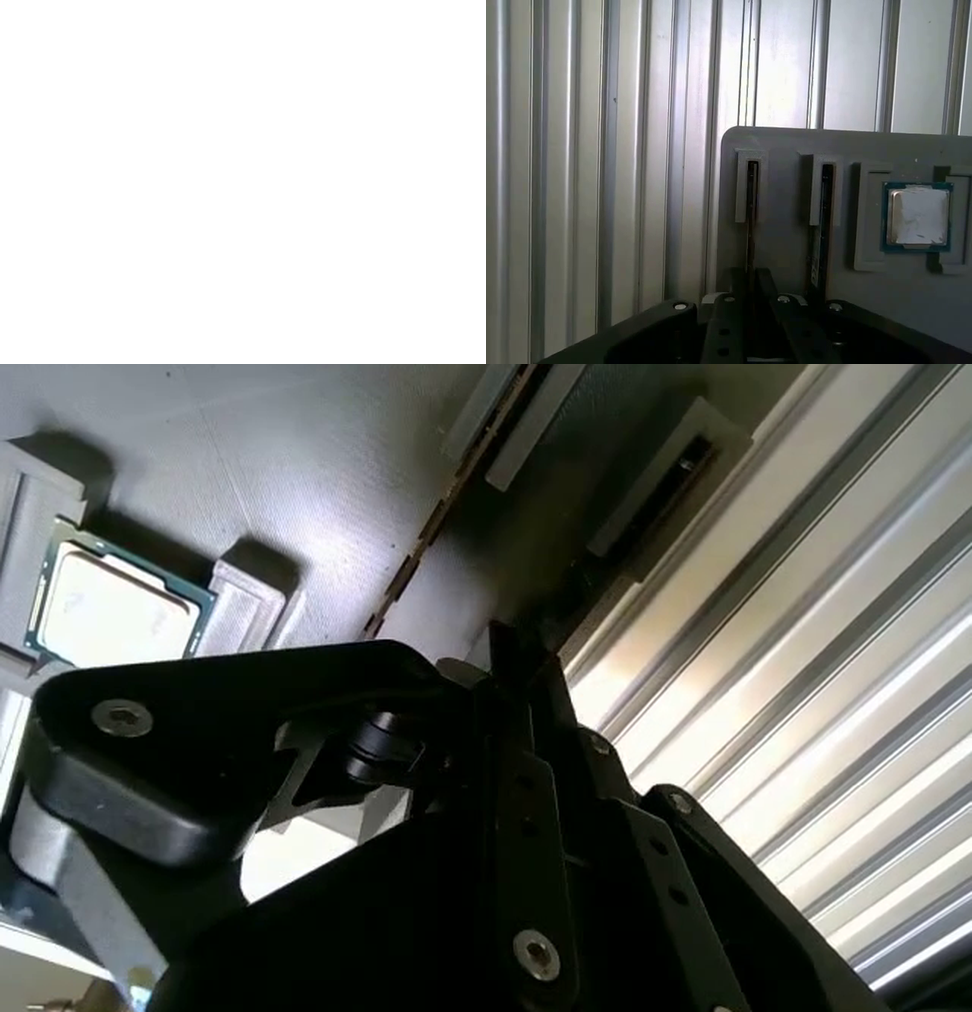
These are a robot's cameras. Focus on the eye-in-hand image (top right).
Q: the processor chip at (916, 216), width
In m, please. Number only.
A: 0.034
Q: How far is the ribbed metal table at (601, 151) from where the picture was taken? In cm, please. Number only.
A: 17.2
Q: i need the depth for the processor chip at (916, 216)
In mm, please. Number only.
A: 155
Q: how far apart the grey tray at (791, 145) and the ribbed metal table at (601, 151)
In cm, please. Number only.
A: 10.8
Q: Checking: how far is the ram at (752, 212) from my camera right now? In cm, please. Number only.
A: 16.0
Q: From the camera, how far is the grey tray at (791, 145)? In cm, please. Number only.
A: 16.4
